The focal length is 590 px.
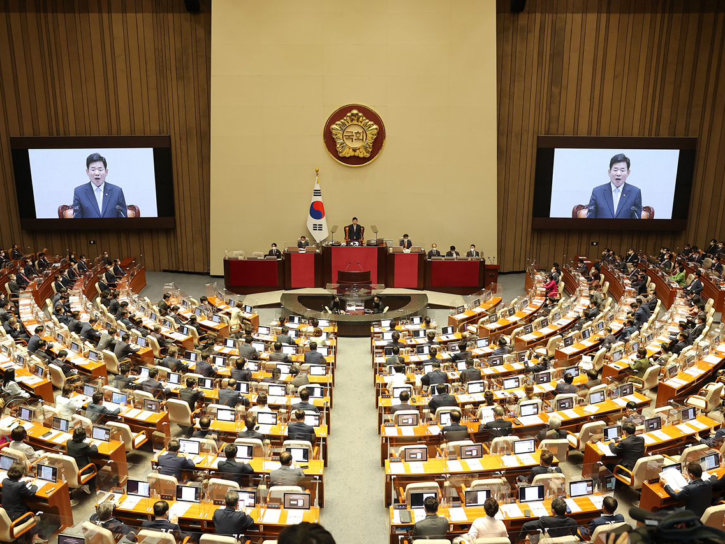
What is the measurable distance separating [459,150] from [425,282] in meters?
5.61

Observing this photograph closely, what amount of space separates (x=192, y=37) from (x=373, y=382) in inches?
643

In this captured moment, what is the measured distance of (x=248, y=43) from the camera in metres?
22.1

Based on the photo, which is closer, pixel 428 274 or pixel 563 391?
pixel 563 391

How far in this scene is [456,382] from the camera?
11.8m

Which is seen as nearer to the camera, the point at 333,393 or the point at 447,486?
the point at 447,486

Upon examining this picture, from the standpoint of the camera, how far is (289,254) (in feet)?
69.5

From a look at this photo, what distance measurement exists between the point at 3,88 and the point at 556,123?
21886 millimetres

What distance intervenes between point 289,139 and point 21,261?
10.7m

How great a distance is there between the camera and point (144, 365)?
12.6 m

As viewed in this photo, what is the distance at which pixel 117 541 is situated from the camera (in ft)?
21.0

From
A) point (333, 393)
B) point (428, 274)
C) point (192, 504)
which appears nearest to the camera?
point (192, 504)

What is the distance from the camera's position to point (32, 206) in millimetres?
23491

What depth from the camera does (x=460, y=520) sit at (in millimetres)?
7244

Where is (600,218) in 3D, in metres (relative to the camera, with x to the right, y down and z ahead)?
(9.64, -2.17, 23.92)

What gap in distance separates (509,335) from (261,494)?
10.0m

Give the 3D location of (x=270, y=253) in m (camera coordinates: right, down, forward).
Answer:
(-3.40, -0.68, 21.64)

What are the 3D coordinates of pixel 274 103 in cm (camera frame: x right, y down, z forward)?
(-339, -648, 2253)

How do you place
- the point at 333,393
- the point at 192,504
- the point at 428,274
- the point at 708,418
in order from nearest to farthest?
1. the point at 192,504
2. the point at 708,418
3. the point at 333,393
4. the point at 428,274

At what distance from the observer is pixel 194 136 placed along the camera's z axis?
23.5m

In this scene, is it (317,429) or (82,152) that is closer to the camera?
(317,429)

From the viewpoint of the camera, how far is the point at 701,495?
7.37 m

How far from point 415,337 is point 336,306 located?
11.9 ft
